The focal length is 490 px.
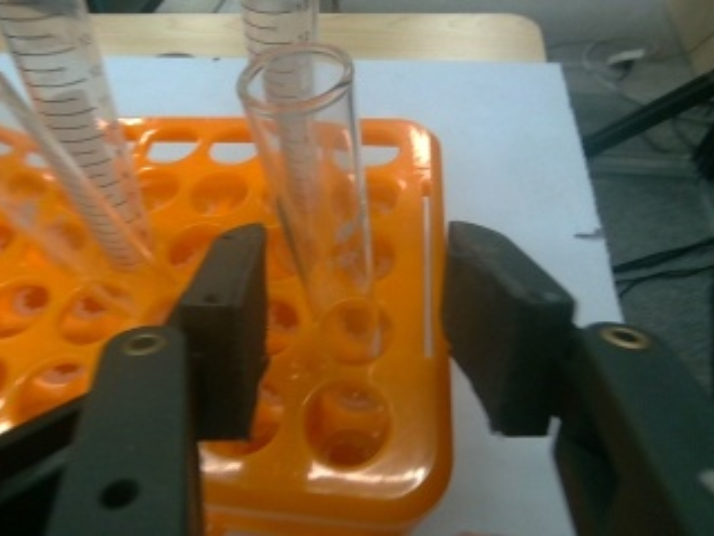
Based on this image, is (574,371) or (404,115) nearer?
(574,371)

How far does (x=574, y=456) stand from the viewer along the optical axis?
0.07m

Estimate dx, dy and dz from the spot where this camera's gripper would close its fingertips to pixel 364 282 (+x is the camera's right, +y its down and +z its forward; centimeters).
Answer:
(0.1, -0.3, 0.4)

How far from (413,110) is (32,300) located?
0.19 m

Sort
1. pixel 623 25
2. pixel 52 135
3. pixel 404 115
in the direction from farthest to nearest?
pixel 623 25 > pixel 404 115 > pixel 52 135

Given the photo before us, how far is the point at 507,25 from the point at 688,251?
95.0 centimetres

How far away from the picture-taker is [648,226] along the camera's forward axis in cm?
112.2

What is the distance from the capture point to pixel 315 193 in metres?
0.10

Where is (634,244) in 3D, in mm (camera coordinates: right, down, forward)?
(597, -51, 1091)

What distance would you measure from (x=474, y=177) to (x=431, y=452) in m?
0.15

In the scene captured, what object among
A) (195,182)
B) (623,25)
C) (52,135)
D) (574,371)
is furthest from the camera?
(623,25)

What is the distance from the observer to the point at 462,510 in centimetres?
14.2

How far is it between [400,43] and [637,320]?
876mm

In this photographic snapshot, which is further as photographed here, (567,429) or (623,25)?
(623,25)

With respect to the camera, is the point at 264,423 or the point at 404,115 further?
the point at 404,115

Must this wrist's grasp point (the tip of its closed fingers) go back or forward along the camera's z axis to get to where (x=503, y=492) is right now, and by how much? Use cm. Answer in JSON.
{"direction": "forward", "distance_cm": 3.2}

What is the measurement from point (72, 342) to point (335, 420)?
68 mm

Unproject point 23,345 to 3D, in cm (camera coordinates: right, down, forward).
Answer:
(-8.3, 1.9, 11.4)

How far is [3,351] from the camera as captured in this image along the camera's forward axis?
0.369ft

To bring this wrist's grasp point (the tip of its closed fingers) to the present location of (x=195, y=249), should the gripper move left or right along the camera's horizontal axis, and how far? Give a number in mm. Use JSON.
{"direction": "left", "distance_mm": 46}

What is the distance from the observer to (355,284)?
4.51 inches

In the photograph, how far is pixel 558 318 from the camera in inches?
2.91

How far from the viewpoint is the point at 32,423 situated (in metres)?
0.06

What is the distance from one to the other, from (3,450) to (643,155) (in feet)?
4.78

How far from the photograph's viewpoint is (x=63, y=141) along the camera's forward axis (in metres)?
0.10

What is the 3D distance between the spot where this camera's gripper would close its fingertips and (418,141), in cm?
6.7

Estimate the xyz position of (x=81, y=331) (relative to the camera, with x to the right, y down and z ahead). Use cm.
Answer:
(-7.0, 1.6, 11.7)
